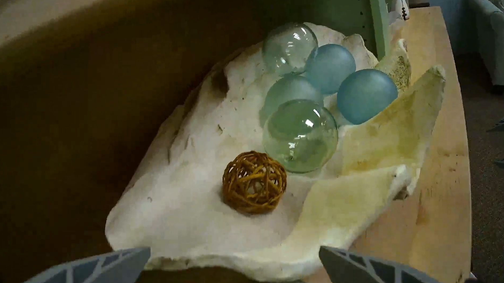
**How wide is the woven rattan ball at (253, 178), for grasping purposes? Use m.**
Approx. 0.072 meters

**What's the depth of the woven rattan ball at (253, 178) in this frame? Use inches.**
Approx. 11.4 inches

